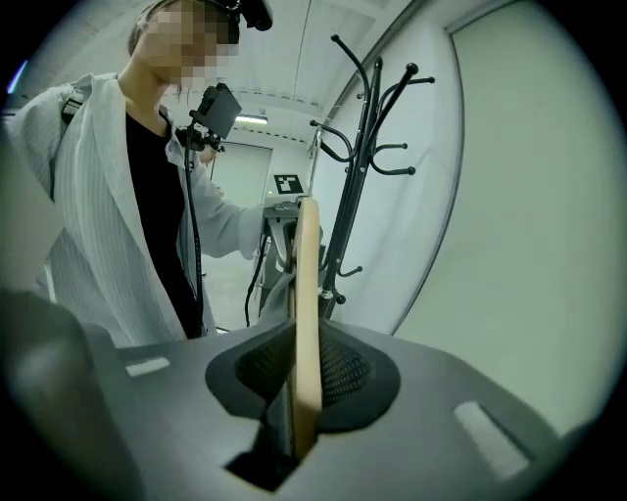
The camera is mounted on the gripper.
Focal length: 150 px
At which pixel can you see a coat rack, and how far away, in inches?
(358, 147), 12.6 inches
State how much farther from the camera the spot at pixel (448, 267) is than the spot at pixel (298, 189). Use inches.
Approximately 7.0 inches.
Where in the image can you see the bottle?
I can't tell, because I don't see any bottle.
